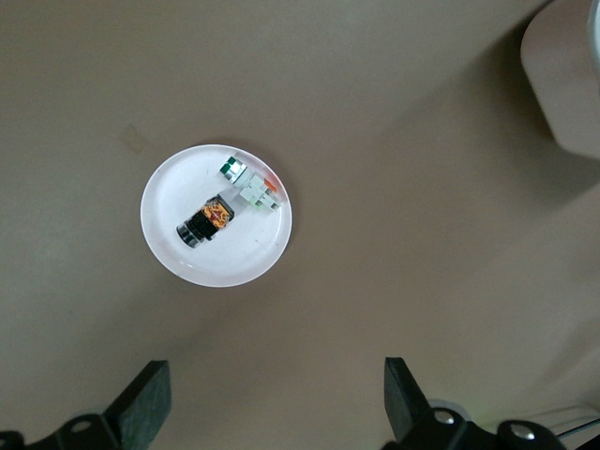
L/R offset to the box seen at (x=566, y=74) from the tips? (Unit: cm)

right by 28cm

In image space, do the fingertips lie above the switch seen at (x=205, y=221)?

no

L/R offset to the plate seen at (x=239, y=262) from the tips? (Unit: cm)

left by 8cm

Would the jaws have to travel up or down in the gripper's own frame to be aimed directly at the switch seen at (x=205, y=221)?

up

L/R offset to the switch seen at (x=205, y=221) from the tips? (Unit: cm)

left by 11cm

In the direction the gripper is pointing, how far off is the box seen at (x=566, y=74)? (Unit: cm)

23cm

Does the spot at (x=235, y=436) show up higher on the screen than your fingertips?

no

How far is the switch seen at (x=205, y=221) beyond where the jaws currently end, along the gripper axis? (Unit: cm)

29cm

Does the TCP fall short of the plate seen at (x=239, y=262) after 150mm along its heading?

yes

